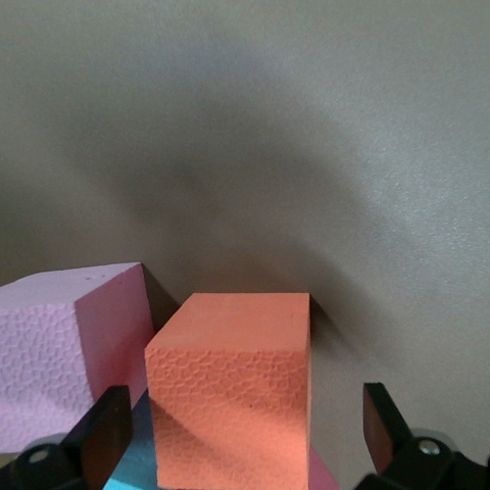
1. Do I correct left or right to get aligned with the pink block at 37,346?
left
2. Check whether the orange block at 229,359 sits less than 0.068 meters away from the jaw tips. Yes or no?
Yes.
